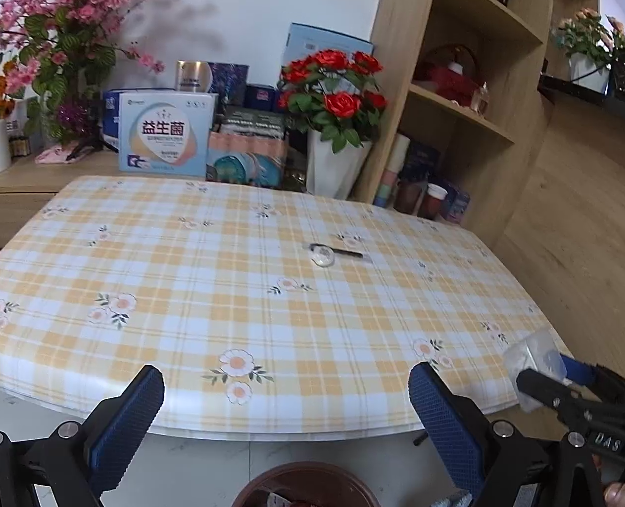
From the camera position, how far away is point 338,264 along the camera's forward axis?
1.768 ft

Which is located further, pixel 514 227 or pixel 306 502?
pixel 514 227

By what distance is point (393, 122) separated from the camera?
699 millimetres

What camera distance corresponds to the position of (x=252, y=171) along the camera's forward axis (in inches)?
29.03

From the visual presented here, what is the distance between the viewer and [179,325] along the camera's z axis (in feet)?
1.105

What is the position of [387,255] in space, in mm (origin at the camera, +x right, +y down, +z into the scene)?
(154, 2, 614)

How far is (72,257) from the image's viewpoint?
0.373 m

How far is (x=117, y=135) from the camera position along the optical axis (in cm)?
82.7

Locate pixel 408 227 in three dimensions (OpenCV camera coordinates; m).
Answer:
(0.254, -0.072, 0.777)

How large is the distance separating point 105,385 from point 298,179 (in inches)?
31.29

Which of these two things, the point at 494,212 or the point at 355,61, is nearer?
the point at 355,61

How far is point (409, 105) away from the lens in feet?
3.255

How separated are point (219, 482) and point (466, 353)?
0.613m

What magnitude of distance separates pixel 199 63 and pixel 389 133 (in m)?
0.562

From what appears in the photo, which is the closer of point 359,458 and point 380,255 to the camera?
point 380,255

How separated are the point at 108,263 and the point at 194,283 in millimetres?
147

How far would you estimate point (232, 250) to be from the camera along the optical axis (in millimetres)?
491

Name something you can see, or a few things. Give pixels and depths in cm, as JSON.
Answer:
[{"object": "table", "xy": [196, 296], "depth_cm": 38.5}, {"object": "blue-and-white box", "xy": [165, 133], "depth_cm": 70.9}]
